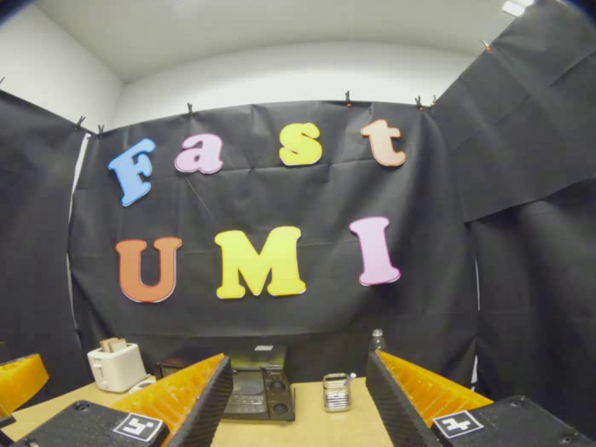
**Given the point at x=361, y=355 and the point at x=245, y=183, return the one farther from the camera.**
the point at x=245, y=183

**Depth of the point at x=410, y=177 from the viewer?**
approx. 122.4 cm

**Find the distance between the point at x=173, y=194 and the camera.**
approx. 116.9 cm

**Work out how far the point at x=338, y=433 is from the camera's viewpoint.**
approx. 45.9 cm

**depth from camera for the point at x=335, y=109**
approx. 139.7 cm

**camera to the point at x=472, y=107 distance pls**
approx. 96.6 cm

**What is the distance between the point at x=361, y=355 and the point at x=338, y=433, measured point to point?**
approx. 51.6 cm

